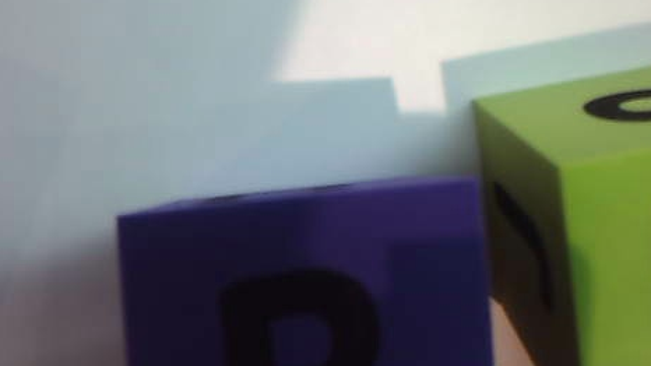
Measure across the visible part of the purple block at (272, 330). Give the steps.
Real span ≈ 4.8 cm
Endpoints: (127, 339), (488, 317)
Span in the image = √((488 - 127)² + (339 - 317)²) = 362 px
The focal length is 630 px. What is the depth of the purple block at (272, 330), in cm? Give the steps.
Distance from the camera = focal length · real span / span in the image = 630 · 4.8 / 362 = 8.4 cm
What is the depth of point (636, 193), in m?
0.090
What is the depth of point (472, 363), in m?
0.088
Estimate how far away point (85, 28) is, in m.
0.125
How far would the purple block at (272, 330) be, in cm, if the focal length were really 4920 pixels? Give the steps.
Distance from the camera = focal length · real span / span in the image = 4920 · 4.8 / 362 = 65.2 cm
